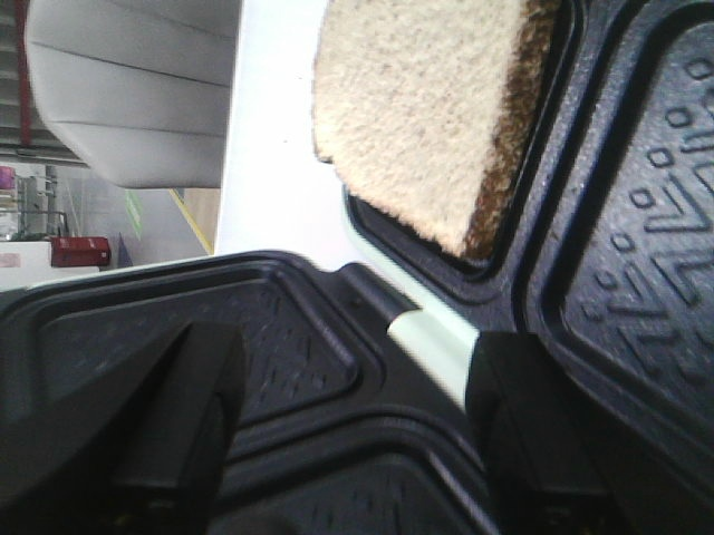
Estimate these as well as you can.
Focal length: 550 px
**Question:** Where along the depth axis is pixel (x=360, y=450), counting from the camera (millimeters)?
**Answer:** Looks like 176 millimeters.

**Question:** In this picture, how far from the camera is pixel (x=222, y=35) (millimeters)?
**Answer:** It's roughly 1178 millimeters from the lens.

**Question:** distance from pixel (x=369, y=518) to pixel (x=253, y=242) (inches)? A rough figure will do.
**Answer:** Just about 16 inches.

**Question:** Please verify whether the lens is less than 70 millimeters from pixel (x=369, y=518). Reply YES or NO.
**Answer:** NO.

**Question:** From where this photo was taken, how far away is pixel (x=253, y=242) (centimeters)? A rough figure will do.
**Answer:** Maybe 55 centimeters.

